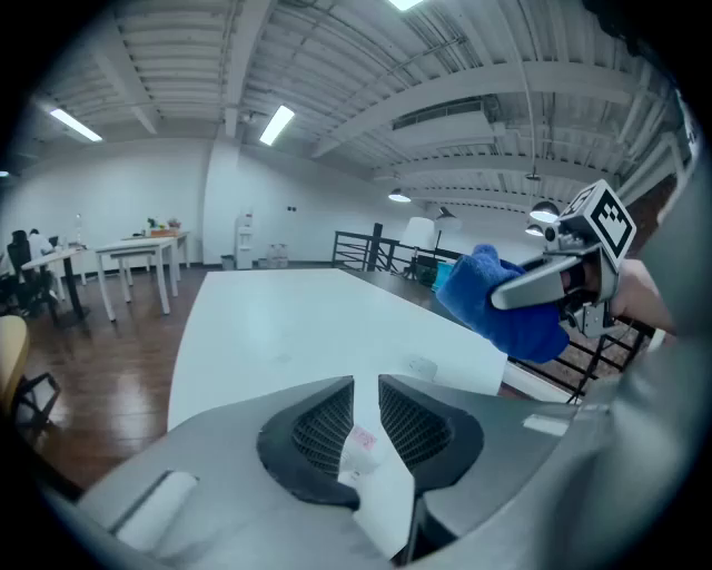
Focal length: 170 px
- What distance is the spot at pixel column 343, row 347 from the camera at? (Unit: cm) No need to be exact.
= 28
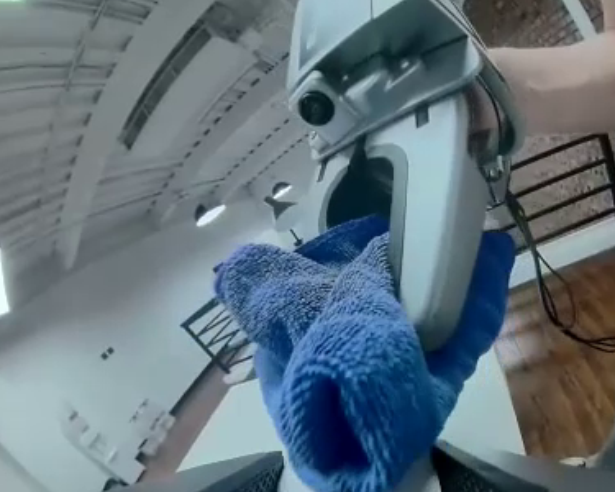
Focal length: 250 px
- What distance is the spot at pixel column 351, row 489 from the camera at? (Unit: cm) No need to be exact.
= 6
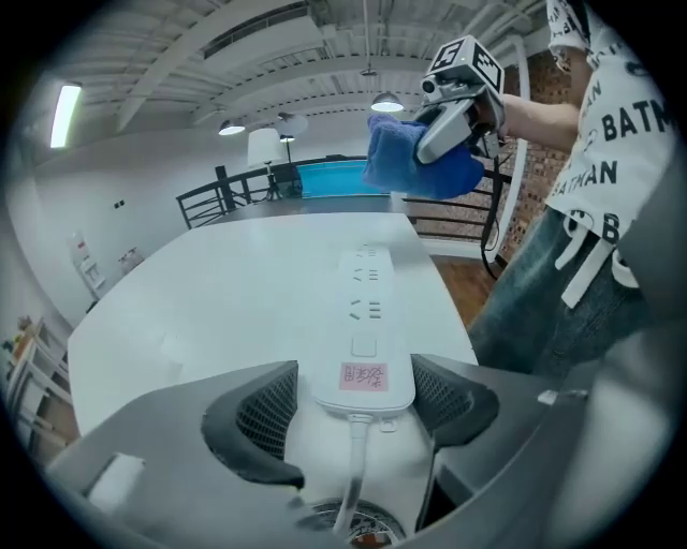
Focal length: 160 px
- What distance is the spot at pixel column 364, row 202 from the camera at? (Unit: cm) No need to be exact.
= 55
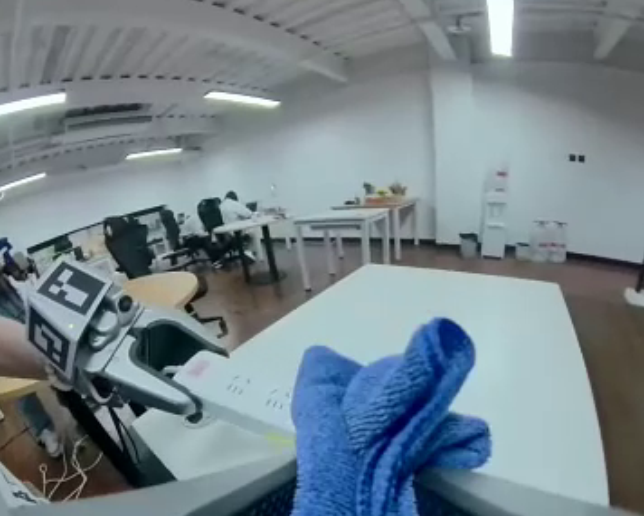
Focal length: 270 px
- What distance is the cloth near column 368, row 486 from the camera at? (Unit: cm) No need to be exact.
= 7
